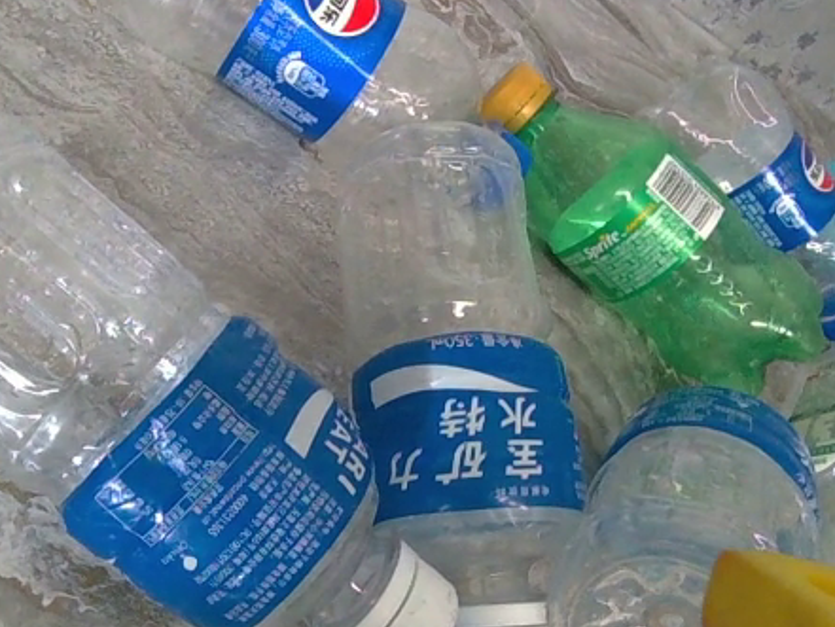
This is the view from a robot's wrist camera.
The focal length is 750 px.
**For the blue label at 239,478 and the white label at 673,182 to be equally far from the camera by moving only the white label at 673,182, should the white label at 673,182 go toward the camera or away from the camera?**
Toward the camera.

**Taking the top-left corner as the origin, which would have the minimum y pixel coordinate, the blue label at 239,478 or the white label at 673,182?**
The white label.

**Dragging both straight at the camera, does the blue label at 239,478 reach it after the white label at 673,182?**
No.

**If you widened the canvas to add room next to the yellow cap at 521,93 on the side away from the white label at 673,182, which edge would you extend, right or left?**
Left.

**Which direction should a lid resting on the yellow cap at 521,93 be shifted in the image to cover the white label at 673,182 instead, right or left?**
Right.

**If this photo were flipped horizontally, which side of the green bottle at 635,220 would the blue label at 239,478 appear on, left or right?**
Right.

